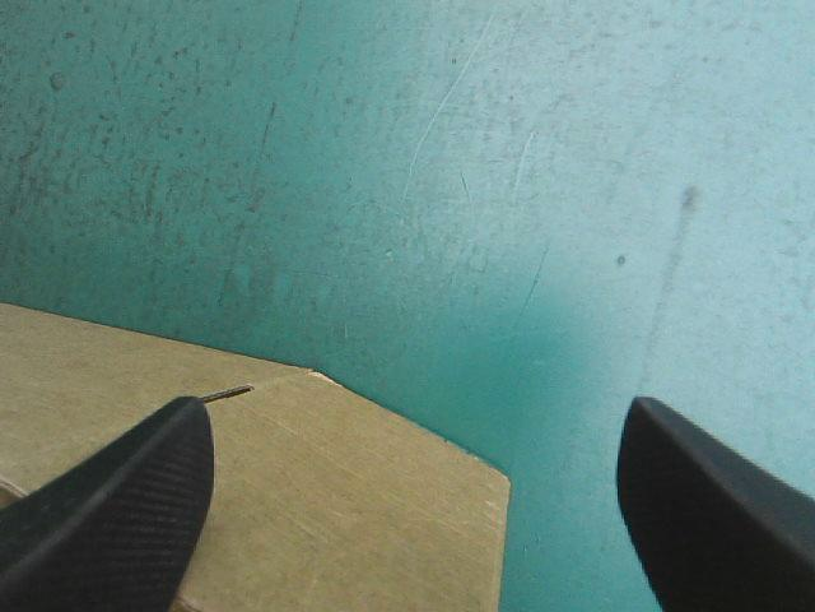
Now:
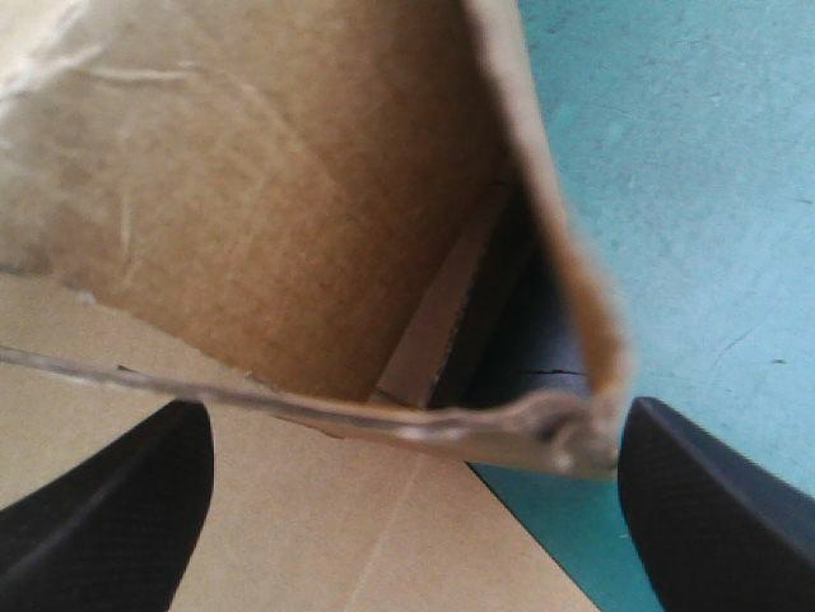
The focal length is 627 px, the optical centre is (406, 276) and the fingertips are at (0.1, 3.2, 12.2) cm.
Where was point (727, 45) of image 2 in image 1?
[388, 205]
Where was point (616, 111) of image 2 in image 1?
[320, 275]
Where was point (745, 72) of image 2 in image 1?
[405, 228]
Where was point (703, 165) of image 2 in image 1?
[393, 311]
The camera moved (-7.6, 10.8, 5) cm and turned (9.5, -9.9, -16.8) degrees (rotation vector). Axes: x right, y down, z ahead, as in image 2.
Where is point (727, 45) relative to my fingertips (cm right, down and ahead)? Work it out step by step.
Same point in image 1: (388, 205)
Lens distortion: small
Without the rotation = (388, 205) rotated by (-9.5, 9.9, 16.8) degrees = (502, 322)
Parallax in y = 322 − 45 = 277 px
Pixels from centre = 322 − 276 = 46 px
Depth = (focal length × move down − pixels from centre × move ahead) / parallax = (627 × 10.8 − 46 × 5) / 277 = (6771.6 − 230) / 277 = 6541.6 / 277 = 23.6 cm
Right of the camera ≈ 11.9 cm
Down from the camera ≈ -8.6 cm
From the fingertips = (right, down, depth) − fingertips = (11.9, -8.6, 23.6) − (0.1, 3.2, 12.2) = (11.8, -11.8, 11.4) cm
Is that point where the fingertips would close? no
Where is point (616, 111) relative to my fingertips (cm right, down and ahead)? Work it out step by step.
Same point in image 1: (320, 275)
Lens distortion: small
Without the rotation = (320, 275) rotated by (-9.5, 9.9, 16.8) degrees = (416, 369)
Parallax in y = 369 − 111 = 258 px
Pixels from centre = 369 − 276 = 93 px
Depth = (focal length × move down − pixels from centre × move ahead) / parallax = (627 × 10.8 − 93 × 5) / 258 = (6771.6 − 465) / 258 = 6306.6 / 258 = 24.4 cm
Right of the camera = (x − centre x) × depth / focal length = (616 − 406) × 24.4 / 627 = 8.2 cm
Down from the camera = (y − centre y) × depth / focal length = (111 − 276) × 24.4 / 627 = -6.4 cm
From the fingertips = (right, down, depth) − fingertips = (8.2, -6.4, 24.4) − (0.1, 3.2, 12.2) = (8.1, -9.6, 12.2) cm
Is that point where the fingertips would close? no
